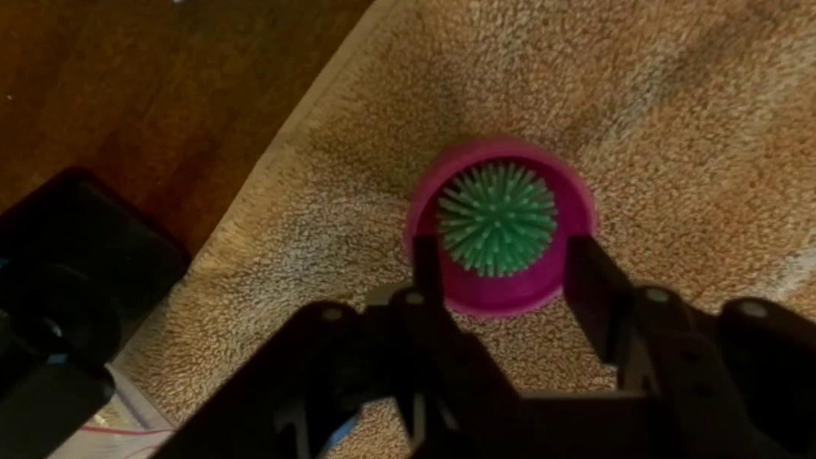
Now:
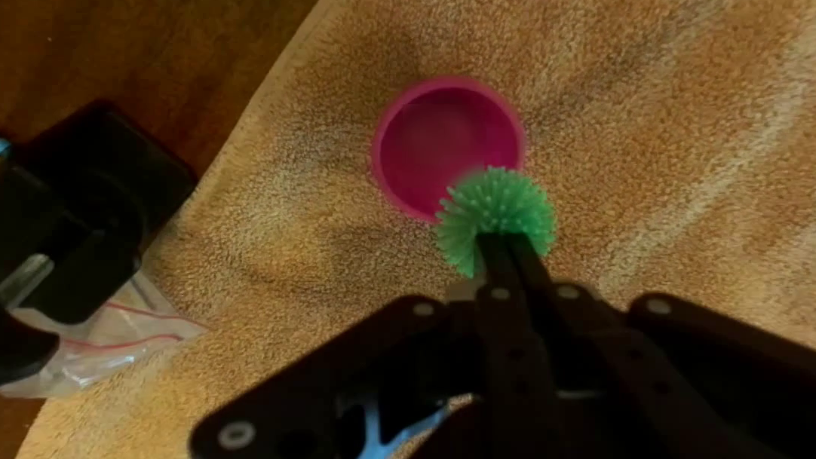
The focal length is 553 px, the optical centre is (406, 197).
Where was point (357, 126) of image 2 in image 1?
[384, 195]
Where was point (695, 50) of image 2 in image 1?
[796, 102]
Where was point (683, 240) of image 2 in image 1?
hidden
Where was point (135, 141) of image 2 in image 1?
[114, 218]
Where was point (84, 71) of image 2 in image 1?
[52, 134]
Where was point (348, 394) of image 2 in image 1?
on the gripper
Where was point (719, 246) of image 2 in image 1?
hidden
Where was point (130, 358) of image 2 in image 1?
out of view
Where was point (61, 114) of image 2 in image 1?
[25, 185]
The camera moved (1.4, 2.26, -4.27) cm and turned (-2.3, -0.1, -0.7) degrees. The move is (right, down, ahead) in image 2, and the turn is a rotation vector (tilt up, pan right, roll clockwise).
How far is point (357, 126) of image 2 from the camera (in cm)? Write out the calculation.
Same point in image 1: (384, 195)
Lens distortion: small
With the camera's turn undone = (384, 195) rotated by (2.3, 0.1, 0.7) degrees = (385, 173)
Disparity in y = 173 - 126 = 47 px
Pixels from centre = 173 - 197 = -24 px
Depth = (focal length · move down - pixels from centre · move ahead) / disparity = (553 · 2.26 - (-24) · (-4.27)) / 47 = (1249.78 - 102.48) / 47 = 1147.3 / 47 = 24.4 cm
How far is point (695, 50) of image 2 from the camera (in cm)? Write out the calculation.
Same point in image 1: (796, 102)
Lens distortion: small
With the camera's turn undone = (796, 102) rotated by (2.3, 0.1, 0.7) degrees = (802, 84)
Disparity in x = 802 - 695 = 107 px
Pixels from centre = 802 - 406 = 396 px
Depth = (focal length · move right - pixels from centre · move ahead) / disparity = (553 · 1.4 - 396 · (-4.27)) / 107 = (774.2 - (-1690.92)) / 107 = 2465.12 / 107 = 23.0 cm
